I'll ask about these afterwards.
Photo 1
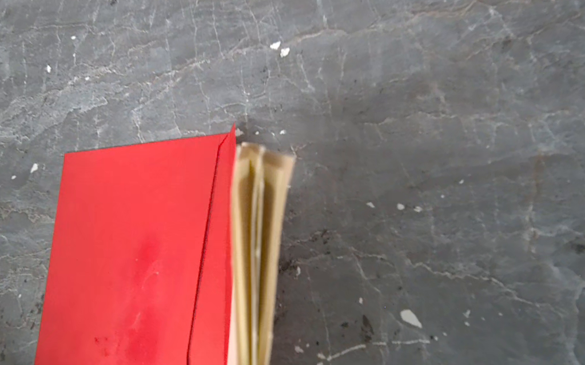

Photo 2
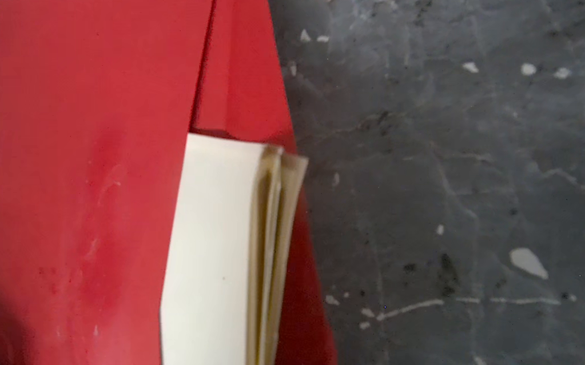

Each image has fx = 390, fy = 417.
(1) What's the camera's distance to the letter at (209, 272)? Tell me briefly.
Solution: 117 millimetres from the camera.
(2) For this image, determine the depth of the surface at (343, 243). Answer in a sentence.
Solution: The surface at (343, 243) sits about 114 millimetres away.
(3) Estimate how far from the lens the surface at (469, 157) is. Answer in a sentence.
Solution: The depth is 109 millimetres.
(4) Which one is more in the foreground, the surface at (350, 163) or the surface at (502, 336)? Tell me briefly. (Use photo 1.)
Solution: The surface at (502, 336), I think.
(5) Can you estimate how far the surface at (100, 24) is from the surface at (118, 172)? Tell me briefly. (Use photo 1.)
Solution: Estimated: 109 millimetres.
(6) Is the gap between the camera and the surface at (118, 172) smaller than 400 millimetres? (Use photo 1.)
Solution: Yes.
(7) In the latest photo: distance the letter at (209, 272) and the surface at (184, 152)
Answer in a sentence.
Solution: I get 38 millimetres.
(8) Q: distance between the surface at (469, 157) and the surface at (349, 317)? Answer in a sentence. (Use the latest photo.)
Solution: It comes to 53 millimetres.
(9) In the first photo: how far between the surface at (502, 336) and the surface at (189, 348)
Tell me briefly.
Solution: ~138 millimetres
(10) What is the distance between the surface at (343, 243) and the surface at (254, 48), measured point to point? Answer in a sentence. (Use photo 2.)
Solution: They're about 63 millimetres apart.
